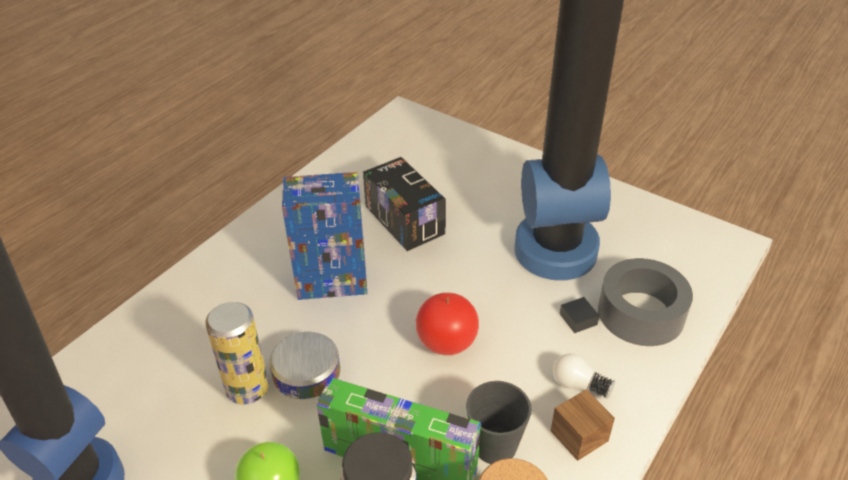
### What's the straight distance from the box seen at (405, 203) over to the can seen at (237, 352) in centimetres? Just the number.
34.9

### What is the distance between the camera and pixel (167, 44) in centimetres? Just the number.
288.9

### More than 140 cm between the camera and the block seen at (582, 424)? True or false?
False

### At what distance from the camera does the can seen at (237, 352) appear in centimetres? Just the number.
88.8

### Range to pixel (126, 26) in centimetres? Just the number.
299.4

